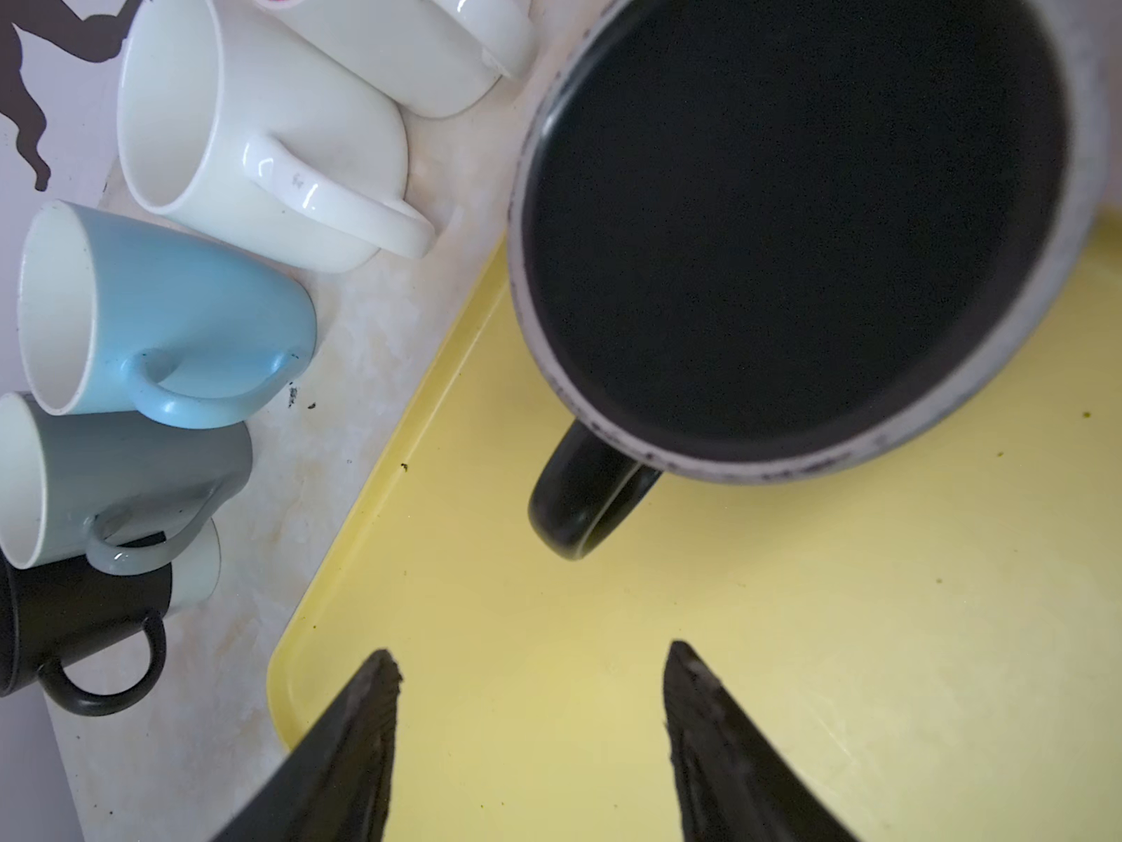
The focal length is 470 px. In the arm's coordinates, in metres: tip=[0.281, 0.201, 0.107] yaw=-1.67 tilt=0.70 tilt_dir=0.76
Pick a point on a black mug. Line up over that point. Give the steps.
Black mug: pixel (793, 219)
Going straight down, the gripper lands at: (671, 546)
Error right in the picture ≈ 0.044 m
Error up in the picture ≈ 0.078 m
Picture right, in the arm's axes = (cos(yaw), sin(yaw)) = (cos(-1.67), sin(-1.67)) = (-0.099, -0.995)
Picture up, in the arm's axes = (-sin(yaw), cos(yaw)) = (0.995, -0.099)
Move = error right · picture right + error up · picture up = 0.044 · (-0.099, -0.995) + 0.078 · (0.995, -0.099) = (0.073, -0.052) m
Target = tip + move = (0.281, 0.201) + (0.073, -0.052) = (0.354, 0.149) m
Distance to move = √(0.073² + (-0.052)²) = 0.090 m
Lined up already (within 0.02 m)? 0.090 ≥ 0.02, so no
